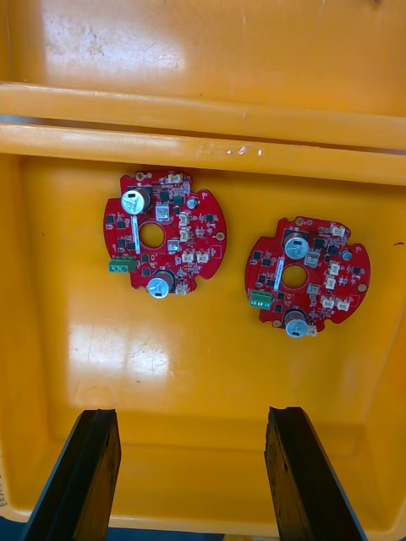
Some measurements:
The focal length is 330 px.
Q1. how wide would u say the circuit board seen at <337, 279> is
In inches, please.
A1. Maybe 3.6 in.

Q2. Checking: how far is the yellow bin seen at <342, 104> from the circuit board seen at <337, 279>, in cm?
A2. Just about 12.2 cm.

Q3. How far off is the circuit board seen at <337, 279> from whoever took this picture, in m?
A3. 0.248 m, roughly.

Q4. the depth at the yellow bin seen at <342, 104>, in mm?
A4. Roughly 219 mm from the viewpoint.

